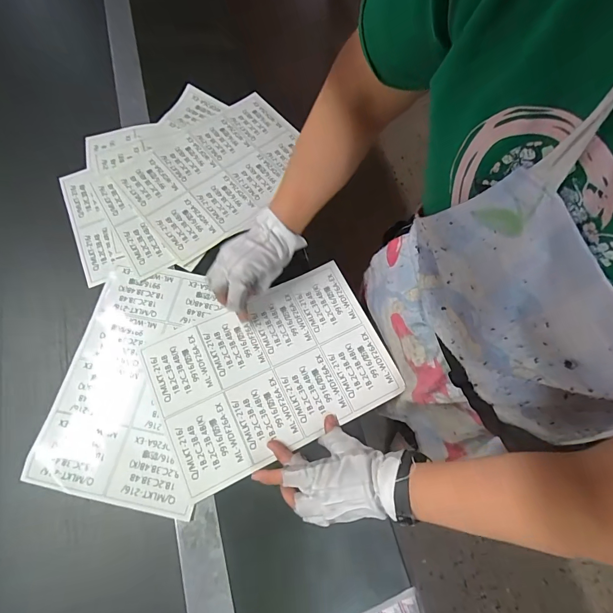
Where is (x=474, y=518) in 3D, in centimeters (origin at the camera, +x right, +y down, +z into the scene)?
(14.2, 17.9, 31.3)

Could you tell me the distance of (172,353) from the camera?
488mm

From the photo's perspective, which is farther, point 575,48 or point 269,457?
point 269,457

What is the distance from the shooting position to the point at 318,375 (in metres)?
0.490

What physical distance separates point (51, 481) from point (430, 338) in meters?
0.464

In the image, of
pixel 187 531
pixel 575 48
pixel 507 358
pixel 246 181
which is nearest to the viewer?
pixel 575 48

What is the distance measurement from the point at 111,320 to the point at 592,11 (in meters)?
0.543

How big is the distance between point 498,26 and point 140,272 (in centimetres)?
48.9

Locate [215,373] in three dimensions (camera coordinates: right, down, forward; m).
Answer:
(-0.119, 0.088, 0.482)

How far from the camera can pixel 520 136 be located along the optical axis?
0.199m

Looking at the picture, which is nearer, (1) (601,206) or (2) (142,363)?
(1) (601,206)

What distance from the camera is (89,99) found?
3.694ft

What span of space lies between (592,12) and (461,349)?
21.2cm

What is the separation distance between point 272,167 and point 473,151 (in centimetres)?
43.6

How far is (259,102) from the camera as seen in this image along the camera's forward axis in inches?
25.66

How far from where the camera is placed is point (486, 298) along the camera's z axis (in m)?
0.249

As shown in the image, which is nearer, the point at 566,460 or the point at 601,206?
the point at 601,206

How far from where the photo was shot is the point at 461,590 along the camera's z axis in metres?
1.052

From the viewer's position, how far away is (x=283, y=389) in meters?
0.481

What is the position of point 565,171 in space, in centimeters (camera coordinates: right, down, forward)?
(12.8, -6.6, 18.2)

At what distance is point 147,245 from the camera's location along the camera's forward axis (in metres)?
0.541

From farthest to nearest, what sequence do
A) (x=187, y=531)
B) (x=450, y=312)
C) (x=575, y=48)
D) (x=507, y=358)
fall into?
(x=187, y=531) → (x=450, y=312) → (x=507, y=358) → (x=575, y=48)

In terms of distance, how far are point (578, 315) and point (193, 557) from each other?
439 mm
